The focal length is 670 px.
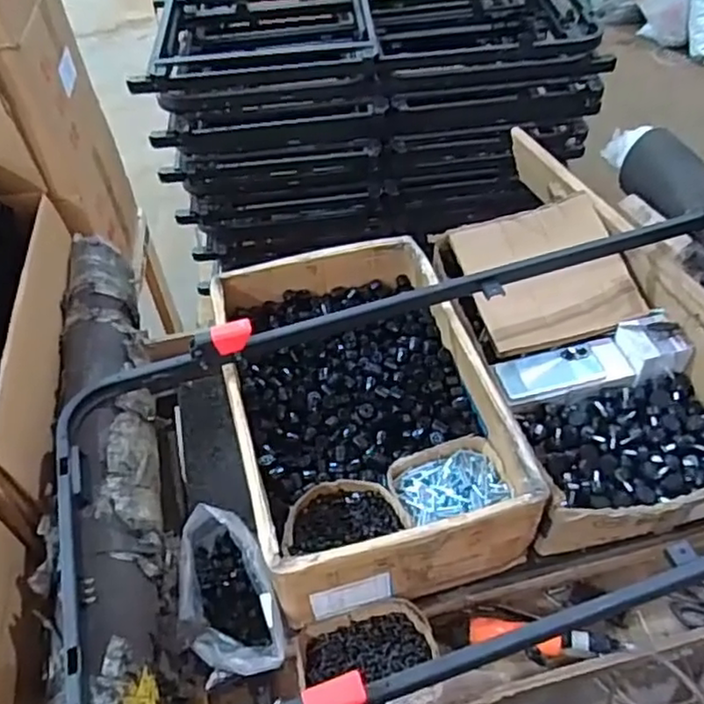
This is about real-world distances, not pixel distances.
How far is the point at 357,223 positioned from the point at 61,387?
3.687 ft

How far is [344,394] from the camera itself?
104.6cm

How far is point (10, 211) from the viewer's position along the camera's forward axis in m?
1.075

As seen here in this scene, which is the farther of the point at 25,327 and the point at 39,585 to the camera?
the point at 25,327

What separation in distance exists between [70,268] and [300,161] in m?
0.804

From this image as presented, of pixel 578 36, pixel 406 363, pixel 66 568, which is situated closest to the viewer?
pixel 66 568

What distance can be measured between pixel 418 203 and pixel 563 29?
0.568 meters

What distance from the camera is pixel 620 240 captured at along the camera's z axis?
1.112 m

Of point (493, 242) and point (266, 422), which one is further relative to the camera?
point (493, 242)

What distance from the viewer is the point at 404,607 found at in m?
0.868

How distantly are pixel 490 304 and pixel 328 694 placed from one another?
70.7cm

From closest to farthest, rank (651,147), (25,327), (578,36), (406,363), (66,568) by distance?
1. (66,568)
2. (25,327)
3. (406,363)
4. (651,147)
5. (578,36)

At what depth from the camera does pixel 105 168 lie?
133.5cm

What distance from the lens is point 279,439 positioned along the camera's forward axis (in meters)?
1.002

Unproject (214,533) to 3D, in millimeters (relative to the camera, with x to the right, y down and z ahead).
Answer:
(-200, 264, 971)

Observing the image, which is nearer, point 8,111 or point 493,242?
point 8,111

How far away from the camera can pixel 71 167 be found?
1133 mm

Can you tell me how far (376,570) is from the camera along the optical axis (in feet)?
2.653

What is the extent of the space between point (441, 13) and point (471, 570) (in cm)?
185.2

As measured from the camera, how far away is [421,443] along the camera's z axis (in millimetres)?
989

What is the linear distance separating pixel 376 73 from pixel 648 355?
0.892 m

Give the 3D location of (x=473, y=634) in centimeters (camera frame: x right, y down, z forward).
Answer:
(15.9, 36.8, 87.2)

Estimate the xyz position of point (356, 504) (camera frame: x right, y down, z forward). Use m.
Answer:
(0.007, 0.212, 0.930)
